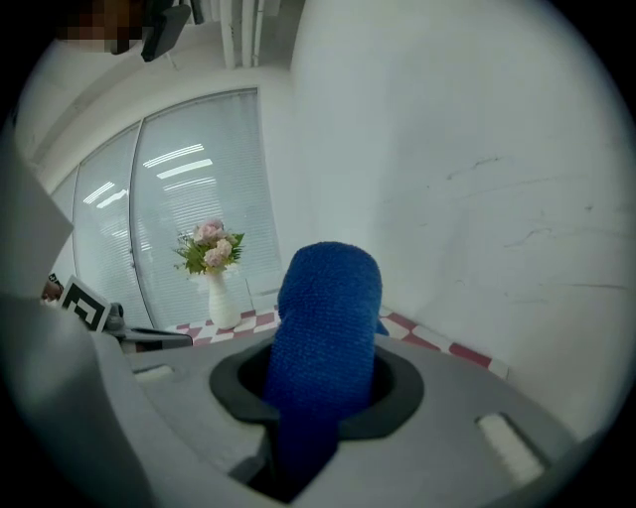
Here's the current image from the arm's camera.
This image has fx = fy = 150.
(1) Quick one: depth of point column 211, row 271? No need to be exact.
Solution: about 379 millimeters
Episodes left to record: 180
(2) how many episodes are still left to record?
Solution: There are 180 episodes left to record.
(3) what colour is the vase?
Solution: White
(4) Is the cloth at column 327, row 348 further away from the camera than point column 245, row 180? Reply YES or NO.
Solution: NO
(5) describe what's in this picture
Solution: A fisheye wrist view shows a grey gripper with a rolled-up fuzzy blue item in its opening, in a white room with a vase of flowers by a glass panel with blinds and a red-and-white checkered surface.
(6) How far into the scene is point column 286, row 153, counting from the camera? No need to be exact.
Solution: about 869 millimeters
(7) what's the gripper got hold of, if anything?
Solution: It seems to have a fuzzy blue cloth-like item in its opening.
